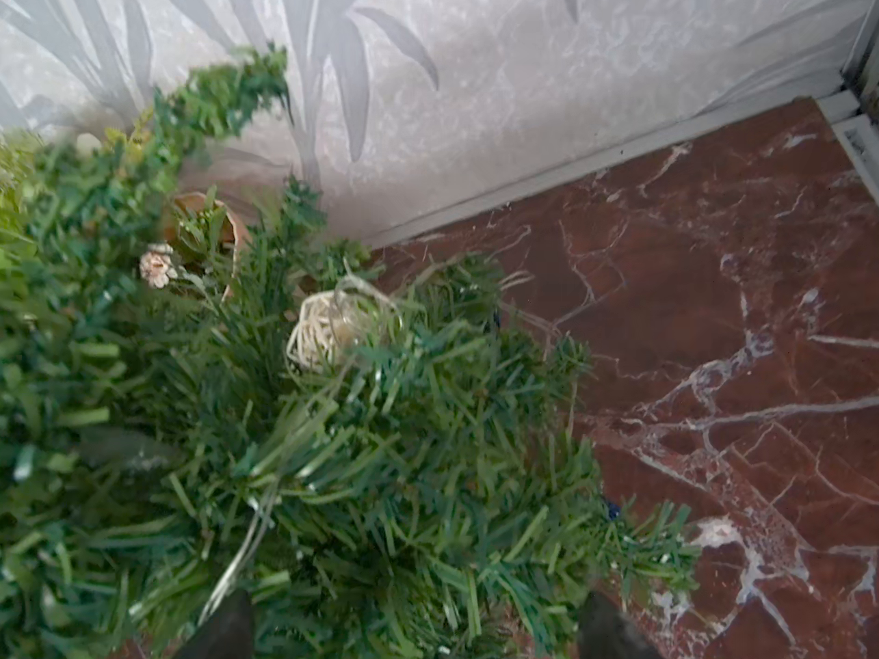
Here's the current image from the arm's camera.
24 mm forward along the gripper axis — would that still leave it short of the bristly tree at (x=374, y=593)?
Yes
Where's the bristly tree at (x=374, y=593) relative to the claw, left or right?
Left
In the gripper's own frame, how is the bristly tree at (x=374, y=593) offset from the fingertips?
13 mm left, 44 mm down and 37 mm forward
